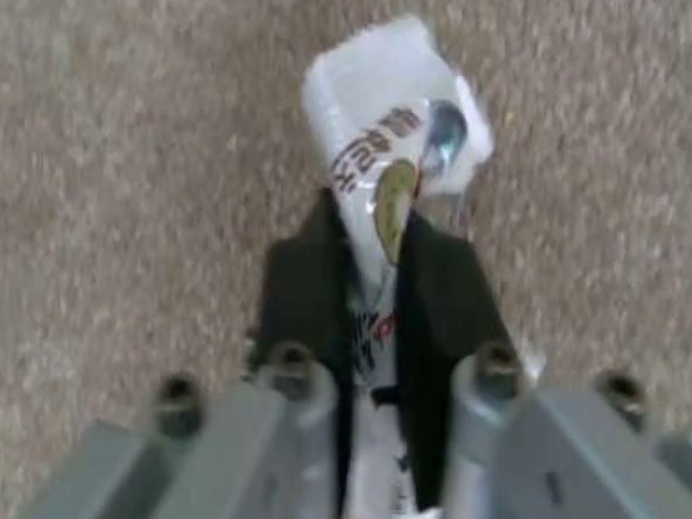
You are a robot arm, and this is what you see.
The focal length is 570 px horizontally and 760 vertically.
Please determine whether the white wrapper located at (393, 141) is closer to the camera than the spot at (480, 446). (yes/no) no
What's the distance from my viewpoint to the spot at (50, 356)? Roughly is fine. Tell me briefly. 0.16m from the camera.
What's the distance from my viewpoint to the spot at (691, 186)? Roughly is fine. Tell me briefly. Depth: 0.16m.
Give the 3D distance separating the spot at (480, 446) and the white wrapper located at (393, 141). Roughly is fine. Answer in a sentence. That's roughly 0.06m.
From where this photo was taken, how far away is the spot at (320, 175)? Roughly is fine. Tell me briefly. Roughly 0.16m from the viewpoint.
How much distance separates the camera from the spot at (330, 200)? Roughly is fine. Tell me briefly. Roughly 0.14m.
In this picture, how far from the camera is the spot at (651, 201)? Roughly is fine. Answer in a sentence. The spot at (651, 201) sits about 0.16m away.
